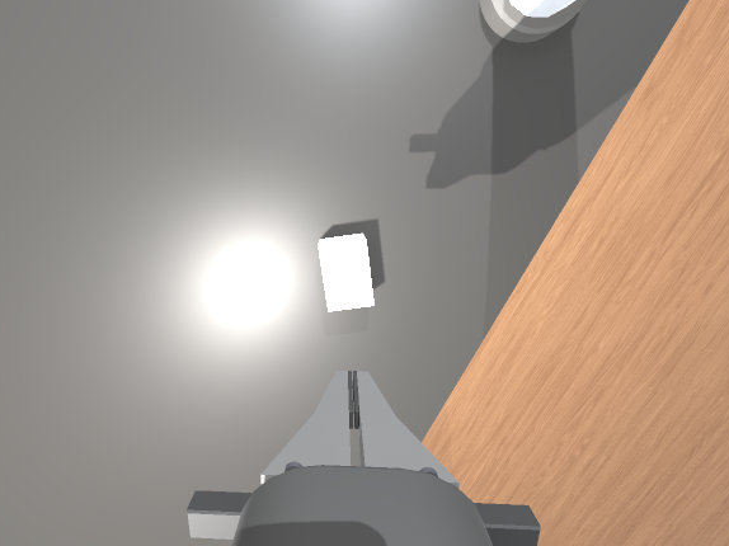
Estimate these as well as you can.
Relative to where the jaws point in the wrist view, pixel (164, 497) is 12.3 inches down.
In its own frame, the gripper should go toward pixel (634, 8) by 10.2 inches right and 9.6 inches up.
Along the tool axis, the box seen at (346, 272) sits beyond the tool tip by 5.9 inches.
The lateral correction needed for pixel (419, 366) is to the right.
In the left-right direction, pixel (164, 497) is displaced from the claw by 9.2 inches left.
